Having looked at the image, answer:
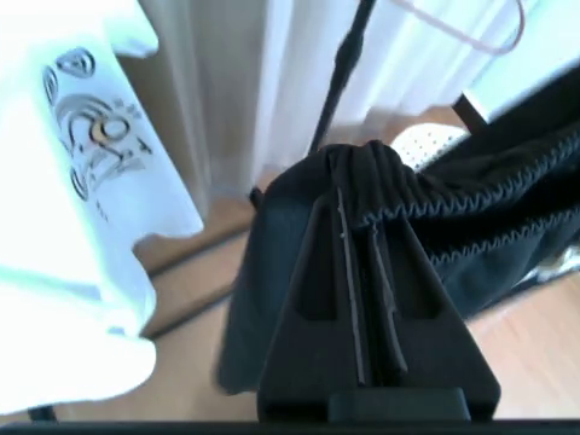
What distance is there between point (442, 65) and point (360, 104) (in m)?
0.366

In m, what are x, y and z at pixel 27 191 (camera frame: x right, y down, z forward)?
(-0.198, -0.020, 0.315)

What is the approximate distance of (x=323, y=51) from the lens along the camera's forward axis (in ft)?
2.907

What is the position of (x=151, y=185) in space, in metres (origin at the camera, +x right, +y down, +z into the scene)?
(-0.230, -0.054, 0.686)

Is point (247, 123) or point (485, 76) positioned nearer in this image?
point (247, 123)

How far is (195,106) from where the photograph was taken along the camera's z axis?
2.791ft

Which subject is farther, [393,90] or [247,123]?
[393,90]

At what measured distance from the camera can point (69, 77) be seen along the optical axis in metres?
0.430

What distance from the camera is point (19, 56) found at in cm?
33.2

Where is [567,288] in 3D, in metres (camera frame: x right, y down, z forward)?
(1.032, 0.264, 1.384)

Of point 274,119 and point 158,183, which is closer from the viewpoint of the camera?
point 158,183

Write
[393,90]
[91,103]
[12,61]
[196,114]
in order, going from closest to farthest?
[12,61], [91,103], [196,114], [393,90]

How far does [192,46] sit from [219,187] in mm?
592

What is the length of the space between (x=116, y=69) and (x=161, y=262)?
830 millimetres

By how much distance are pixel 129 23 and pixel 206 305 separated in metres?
0.815

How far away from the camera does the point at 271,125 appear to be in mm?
1142

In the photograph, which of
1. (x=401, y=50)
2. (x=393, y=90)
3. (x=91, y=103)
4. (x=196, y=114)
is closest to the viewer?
(x=91, y=103)

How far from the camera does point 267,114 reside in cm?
102.5

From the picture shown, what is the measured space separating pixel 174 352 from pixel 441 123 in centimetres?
130.1

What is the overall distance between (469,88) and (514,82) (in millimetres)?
197

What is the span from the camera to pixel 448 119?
160.9cm

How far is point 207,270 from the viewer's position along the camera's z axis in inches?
48.13

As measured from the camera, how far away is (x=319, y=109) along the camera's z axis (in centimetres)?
107.2
